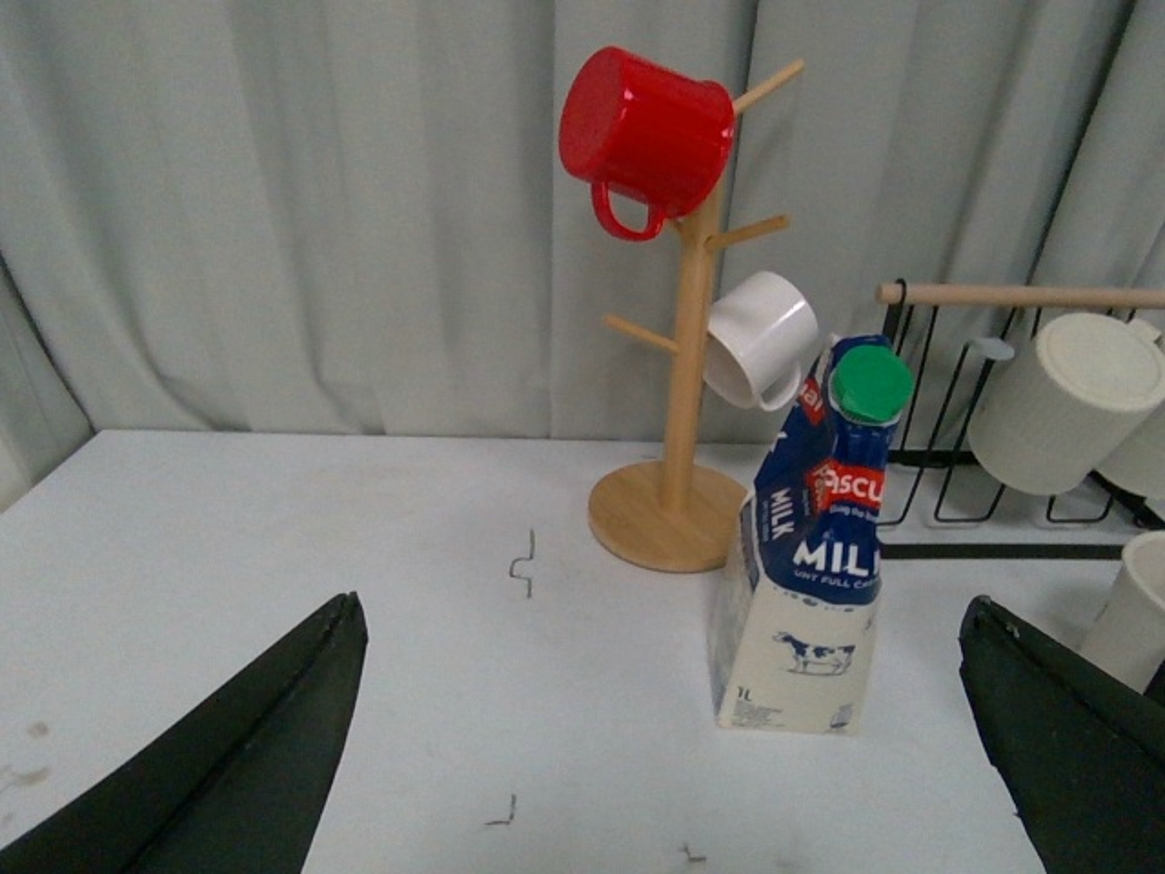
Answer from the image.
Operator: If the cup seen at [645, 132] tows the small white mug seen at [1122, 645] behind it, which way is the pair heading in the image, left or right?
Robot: Left.
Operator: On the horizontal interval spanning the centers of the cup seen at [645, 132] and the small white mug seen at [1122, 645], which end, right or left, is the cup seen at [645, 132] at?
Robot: Left.
